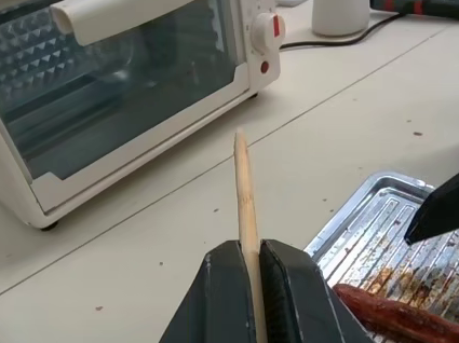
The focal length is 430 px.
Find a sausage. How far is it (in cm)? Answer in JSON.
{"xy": [450, 338], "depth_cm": 23.1}
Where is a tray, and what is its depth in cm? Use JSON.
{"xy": [362, 249], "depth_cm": 29.8}
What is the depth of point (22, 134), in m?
0.32
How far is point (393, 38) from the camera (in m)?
0.58
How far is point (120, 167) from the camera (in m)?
0.38
